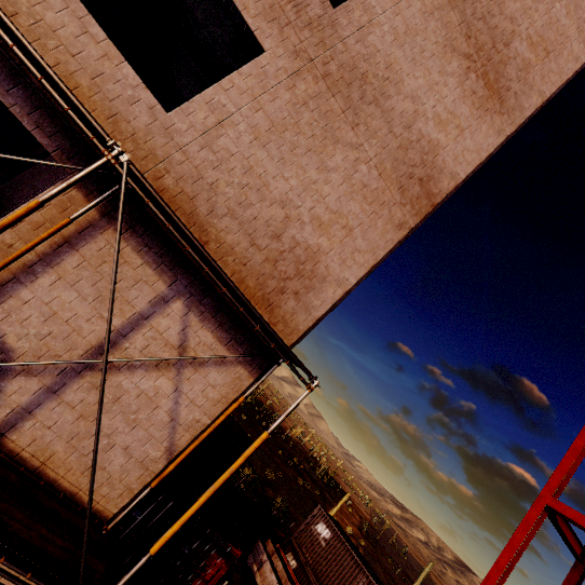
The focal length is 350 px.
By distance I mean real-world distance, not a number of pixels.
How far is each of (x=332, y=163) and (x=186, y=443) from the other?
19.8 feet

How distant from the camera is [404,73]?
24.5ft

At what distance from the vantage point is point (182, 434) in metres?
6.31

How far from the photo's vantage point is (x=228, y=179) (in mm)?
6296

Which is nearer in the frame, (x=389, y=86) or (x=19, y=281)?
(x=19, y=281)

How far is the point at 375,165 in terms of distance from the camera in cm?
737

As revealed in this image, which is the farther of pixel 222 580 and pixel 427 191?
pixel 222 580

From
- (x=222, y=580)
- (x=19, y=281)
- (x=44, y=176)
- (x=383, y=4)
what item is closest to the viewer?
(x=19, y=281)

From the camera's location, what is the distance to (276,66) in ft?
21.2

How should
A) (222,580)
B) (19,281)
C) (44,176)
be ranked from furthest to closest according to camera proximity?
(44,176) > (222,580) > (19,281)

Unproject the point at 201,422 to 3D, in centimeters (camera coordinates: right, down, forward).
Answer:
(-165, 238, 641)

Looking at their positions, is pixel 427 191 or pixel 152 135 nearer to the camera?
pixel 152 135

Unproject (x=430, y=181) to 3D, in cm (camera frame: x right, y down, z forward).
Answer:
(324, -260, 794)

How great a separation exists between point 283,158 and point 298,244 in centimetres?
166

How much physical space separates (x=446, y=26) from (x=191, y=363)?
9.26m

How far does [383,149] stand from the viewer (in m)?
7.43

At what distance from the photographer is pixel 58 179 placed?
1555 centimetres

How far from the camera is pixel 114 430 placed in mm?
5915

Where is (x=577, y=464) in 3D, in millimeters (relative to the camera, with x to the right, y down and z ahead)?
(9804, 5899, 11266)

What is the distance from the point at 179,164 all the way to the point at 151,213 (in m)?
0.96

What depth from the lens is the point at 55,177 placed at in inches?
610

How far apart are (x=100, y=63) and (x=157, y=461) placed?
21.5 feet

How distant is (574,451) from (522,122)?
1089 centimetres
